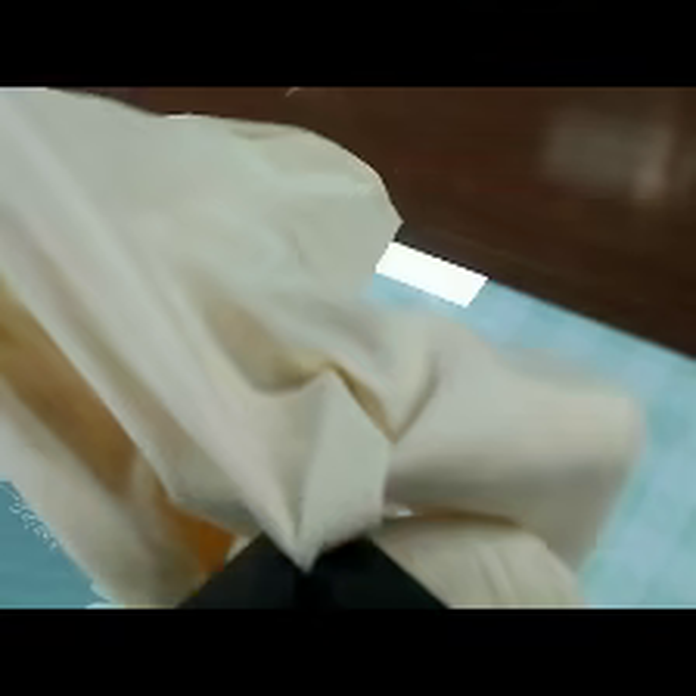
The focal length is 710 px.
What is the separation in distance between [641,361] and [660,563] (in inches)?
7.63

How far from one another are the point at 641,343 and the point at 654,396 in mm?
58

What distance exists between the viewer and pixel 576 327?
72.3 cm

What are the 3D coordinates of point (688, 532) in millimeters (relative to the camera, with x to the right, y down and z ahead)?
(328, 125, 609)

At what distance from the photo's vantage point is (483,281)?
77.2 centimetres

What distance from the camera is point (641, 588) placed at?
599 millimetres

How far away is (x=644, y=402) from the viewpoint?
26.21 inches

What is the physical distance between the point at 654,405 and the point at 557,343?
0.107 metres

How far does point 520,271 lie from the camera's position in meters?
0.762

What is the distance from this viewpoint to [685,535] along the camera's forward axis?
1.997 ft

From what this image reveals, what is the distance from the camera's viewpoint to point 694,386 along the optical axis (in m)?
0.661

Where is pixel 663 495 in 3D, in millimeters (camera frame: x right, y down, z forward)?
(318, 96, 629)

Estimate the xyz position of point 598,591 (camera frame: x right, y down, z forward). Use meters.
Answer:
(0.250, 0.174, 0.604)

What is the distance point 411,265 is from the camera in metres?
0.809

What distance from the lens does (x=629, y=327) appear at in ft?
2.303
